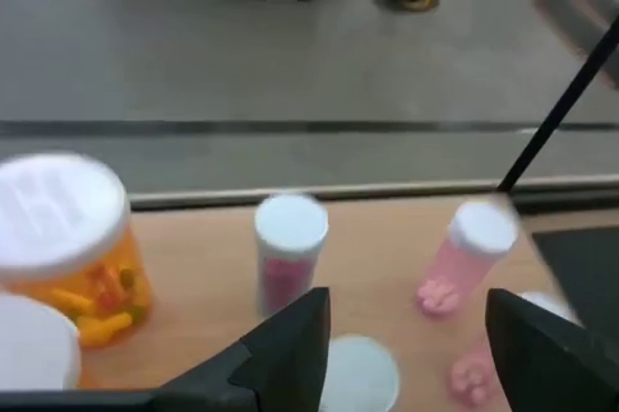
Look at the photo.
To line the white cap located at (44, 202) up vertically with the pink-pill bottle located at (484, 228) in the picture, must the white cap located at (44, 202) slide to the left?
no
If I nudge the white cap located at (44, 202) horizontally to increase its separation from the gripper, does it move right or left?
left
